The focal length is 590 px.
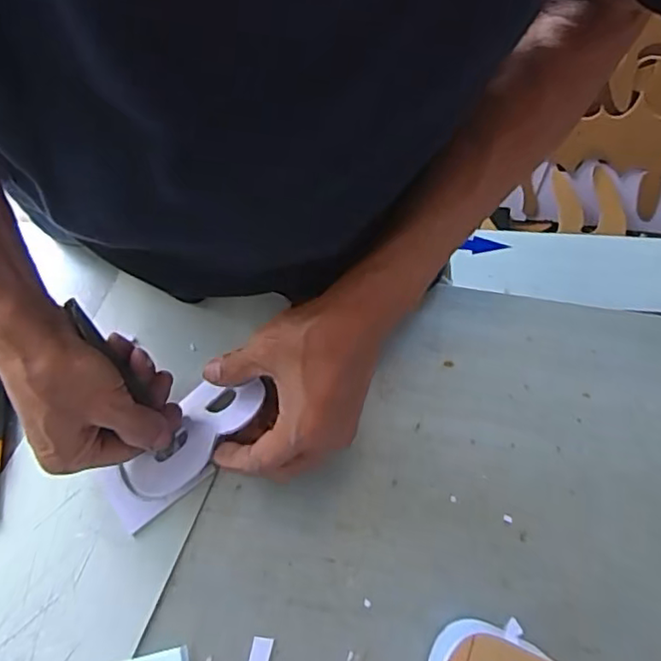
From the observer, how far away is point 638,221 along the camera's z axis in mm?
1272

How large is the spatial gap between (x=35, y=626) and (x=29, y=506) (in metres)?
0.072

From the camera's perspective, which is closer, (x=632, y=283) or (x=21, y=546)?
(x=21, y=546)

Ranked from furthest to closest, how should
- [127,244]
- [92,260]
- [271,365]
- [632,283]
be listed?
[632,283] > [92,260] > [271,365] > [127,244]

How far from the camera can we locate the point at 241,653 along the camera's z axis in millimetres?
407

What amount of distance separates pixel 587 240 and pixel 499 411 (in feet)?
3.273

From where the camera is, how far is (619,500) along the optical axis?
0.440 metres

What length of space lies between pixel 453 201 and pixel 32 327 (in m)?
0.252

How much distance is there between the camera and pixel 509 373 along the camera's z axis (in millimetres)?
462

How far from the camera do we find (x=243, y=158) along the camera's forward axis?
26.2 cm

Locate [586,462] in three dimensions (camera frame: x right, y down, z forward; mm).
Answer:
(177, 88, 445)

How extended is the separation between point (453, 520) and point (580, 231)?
3.256 feet

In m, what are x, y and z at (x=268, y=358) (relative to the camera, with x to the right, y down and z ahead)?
(-0.039, 0.015, 0.369)

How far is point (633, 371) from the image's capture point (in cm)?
46.5

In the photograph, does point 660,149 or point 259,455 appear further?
point 660,149

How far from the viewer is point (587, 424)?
0.450 m

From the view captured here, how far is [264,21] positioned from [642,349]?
38.8 centimetres

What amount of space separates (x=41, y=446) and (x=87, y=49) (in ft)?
0.780

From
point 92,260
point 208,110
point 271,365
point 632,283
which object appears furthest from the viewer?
point 632,283

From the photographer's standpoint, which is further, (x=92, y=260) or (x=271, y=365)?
(x=92, y=260)

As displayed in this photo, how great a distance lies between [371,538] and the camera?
42.7cm

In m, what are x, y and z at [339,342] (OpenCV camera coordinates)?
(0.004, 0.005, 0.356)

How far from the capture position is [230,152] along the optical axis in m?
0.258
